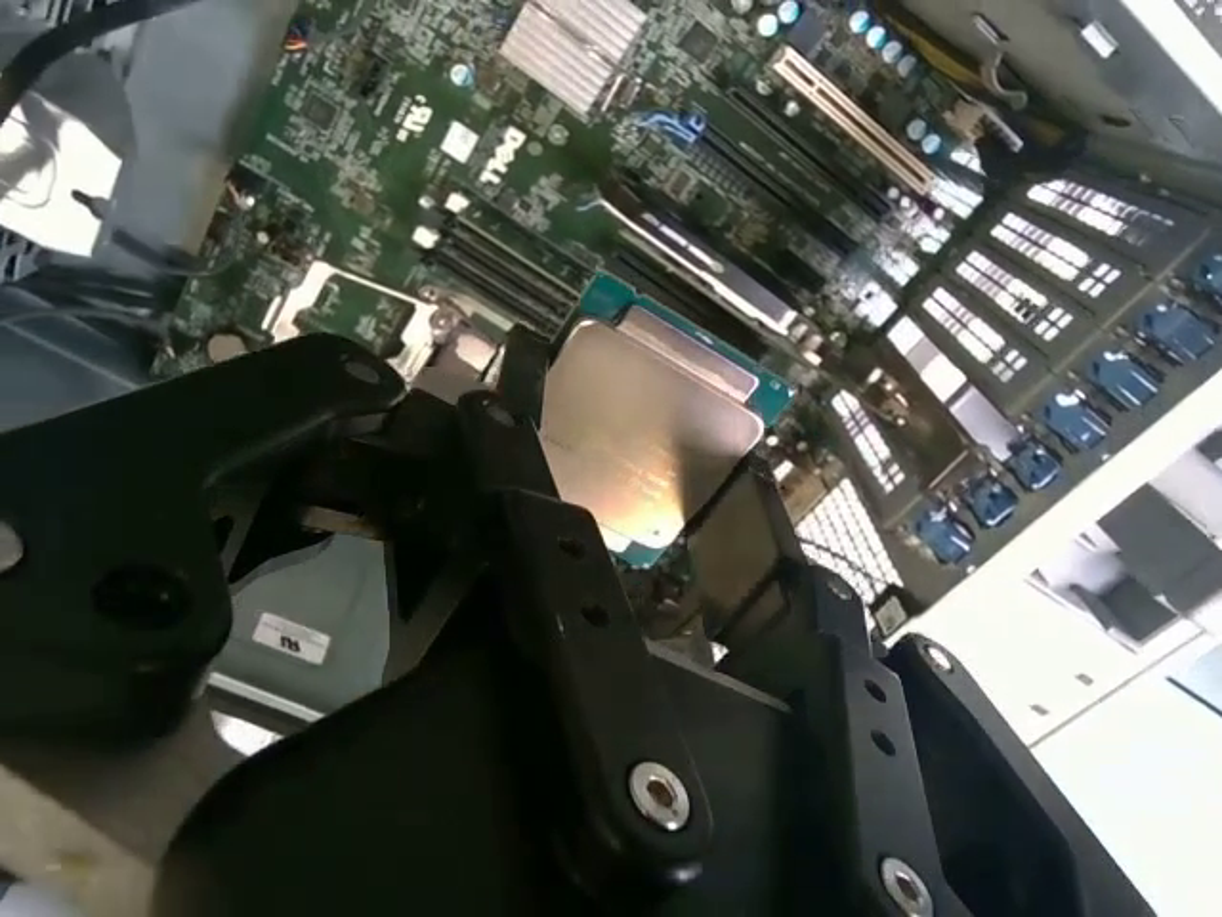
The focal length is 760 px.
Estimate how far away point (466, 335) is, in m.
0.36
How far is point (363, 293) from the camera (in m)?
0.36
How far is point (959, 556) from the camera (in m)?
0.28
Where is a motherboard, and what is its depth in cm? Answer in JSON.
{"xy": [468, 157], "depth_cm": 32.6}
